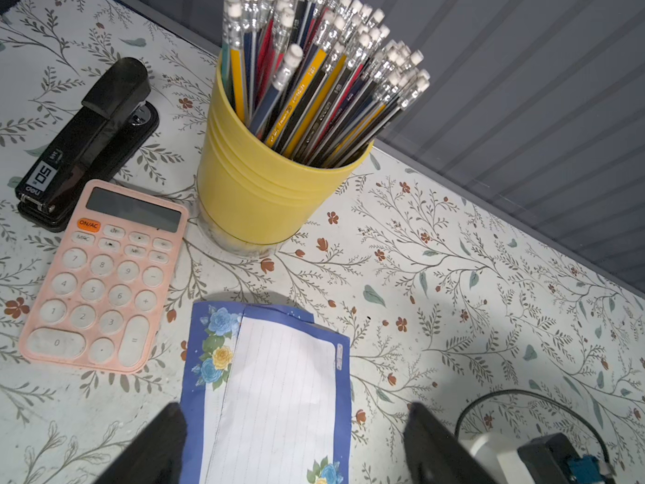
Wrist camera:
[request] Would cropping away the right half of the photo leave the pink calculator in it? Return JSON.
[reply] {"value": "yes"}
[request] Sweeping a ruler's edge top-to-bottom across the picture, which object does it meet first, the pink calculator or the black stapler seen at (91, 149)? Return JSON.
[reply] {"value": "the black stapler"}
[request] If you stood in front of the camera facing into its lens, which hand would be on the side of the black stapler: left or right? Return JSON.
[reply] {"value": "right"}
